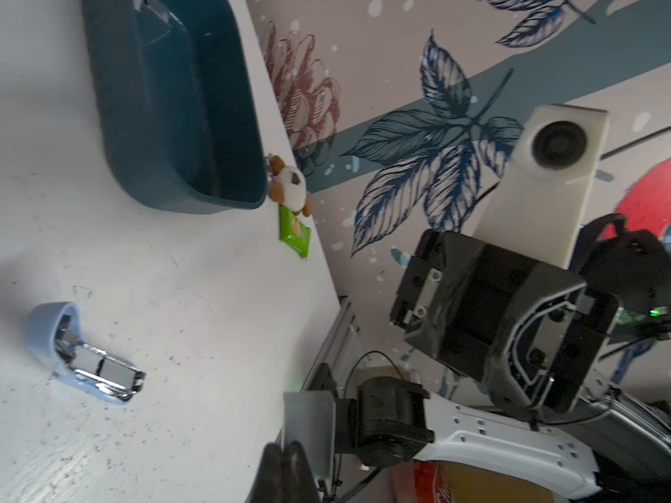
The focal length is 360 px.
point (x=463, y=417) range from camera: 17 inches.
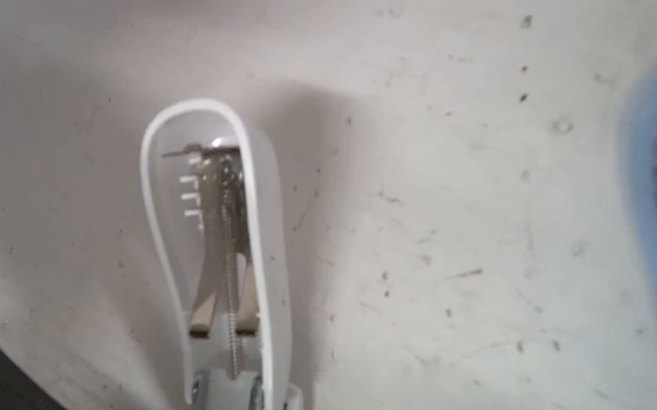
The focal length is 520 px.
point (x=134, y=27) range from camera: 7 inches.
